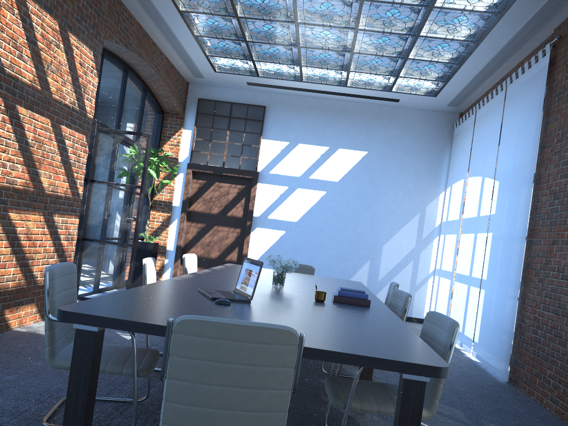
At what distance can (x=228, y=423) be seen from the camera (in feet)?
6.51

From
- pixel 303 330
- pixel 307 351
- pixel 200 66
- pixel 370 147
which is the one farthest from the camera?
pixel 370 147

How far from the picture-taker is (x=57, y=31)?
497 centimetres

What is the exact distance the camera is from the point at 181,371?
6.38 feet

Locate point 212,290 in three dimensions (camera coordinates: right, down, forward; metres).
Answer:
(-0.51, 0.41, 3.49)

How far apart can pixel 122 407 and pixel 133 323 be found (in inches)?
54.3

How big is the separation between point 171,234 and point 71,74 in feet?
15.1

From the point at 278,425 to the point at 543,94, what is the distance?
16.5 feet

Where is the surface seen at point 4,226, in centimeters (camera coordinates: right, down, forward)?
(-258, -6, 453)

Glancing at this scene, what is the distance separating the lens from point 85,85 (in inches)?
223

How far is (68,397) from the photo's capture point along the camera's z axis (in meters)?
2.31

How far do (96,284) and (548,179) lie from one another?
5.87 metres

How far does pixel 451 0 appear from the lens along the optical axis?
17.3 ft

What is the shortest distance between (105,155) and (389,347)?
18.9ft

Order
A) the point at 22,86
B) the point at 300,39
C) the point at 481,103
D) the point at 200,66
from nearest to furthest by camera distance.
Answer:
1. the point at 22,86
2. the point at 300,39
3. the point at 481,103
4. the point at 200,66

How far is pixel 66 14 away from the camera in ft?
16.7

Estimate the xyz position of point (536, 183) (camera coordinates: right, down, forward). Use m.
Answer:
(2.81, -0.54, 5.48)

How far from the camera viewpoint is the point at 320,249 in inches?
369

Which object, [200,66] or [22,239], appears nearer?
[22,239]

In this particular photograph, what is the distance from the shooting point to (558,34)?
17.8 ft

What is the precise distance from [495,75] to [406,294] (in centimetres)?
444

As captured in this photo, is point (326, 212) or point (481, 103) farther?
point (326, 212)

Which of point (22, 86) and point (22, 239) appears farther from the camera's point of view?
point (22, 239)
